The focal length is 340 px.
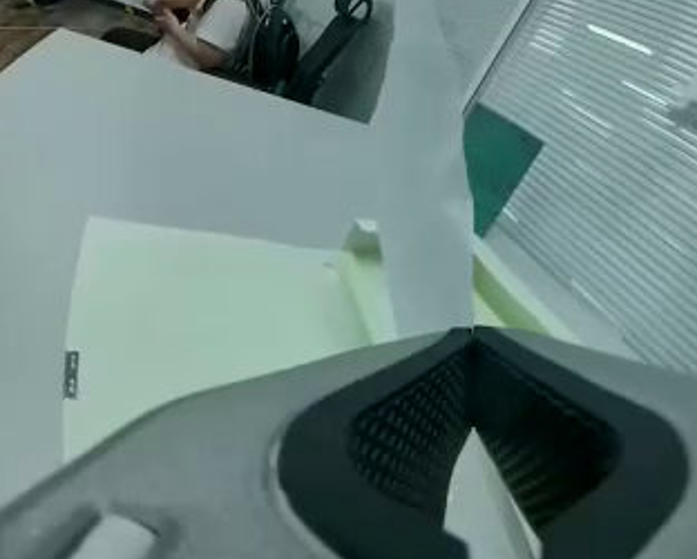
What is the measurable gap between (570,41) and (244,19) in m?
1.101

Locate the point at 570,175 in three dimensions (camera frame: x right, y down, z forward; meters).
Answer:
(0.517, -0.225, 0.653)

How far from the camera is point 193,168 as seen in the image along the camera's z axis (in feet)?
1.654

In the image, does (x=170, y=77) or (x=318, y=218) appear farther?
(x=170, y=77)

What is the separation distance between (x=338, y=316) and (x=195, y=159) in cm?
33.1

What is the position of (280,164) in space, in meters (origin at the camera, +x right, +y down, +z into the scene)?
(-0.132, -0.201, 0.621)

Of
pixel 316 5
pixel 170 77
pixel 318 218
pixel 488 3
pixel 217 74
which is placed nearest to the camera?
pixel 318 218

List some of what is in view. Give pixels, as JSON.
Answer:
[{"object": "sheet", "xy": [418, 166]}]

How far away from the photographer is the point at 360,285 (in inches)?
18.33

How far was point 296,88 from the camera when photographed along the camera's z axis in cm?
132.6

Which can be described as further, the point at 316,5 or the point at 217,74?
the point at 316,5

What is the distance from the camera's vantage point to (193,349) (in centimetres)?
32.3

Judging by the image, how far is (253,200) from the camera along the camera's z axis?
0.515 m

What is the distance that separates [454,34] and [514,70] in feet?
1.026

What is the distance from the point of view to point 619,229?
0.577 metres

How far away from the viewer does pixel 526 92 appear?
0.717 metres

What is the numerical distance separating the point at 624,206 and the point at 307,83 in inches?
50.44

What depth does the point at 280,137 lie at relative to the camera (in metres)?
0.701
